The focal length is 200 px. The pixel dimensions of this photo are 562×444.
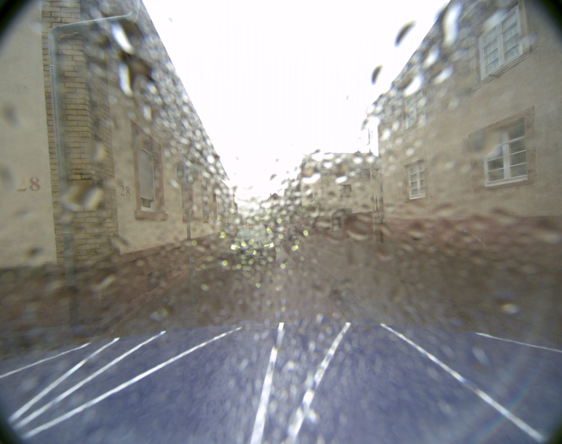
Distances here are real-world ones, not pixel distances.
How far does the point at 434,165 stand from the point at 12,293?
1055cm

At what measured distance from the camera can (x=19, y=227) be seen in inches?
109

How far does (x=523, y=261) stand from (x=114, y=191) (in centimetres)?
907

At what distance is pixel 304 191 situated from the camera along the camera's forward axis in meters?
26.9

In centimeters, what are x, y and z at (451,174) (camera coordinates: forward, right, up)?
(643, 551, 162)

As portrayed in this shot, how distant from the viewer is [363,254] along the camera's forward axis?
8333 millimetres

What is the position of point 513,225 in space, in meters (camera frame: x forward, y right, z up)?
(4.89, 5.73, -0.04)

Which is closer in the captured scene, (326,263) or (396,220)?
(326,263)

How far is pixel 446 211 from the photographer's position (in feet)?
22.1

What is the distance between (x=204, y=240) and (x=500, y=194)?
1034 cm

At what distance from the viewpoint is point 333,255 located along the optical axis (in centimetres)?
874

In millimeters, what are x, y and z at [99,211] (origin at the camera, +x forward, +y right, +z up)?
(3170, -2927, 210)

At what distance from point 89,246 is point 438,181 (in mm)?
9436

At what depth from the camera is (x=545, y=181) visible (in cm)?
433

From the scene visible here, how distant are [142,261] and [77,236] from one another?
143cm

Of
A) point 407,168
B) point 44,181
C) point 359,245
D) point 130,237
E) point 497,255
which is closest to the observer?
point 44,181

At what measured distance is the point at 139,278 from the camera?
412 cm

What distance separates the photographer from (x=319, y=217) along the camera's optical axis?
814 inches

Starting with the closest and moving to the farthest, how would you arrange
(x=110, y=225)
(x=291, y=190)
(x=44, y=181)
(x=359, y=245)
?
(x=44, y=181) → (x=110, y=225) → (x=359, y=245) → (x=291, y=190)

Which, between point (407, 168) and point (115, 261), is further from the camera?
point (407, 168)

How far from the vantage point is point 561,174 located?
411 cm

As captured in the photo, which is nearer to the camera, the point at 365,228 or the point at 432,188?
the point at 432,188

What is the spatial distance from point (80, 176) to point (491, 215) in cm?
900
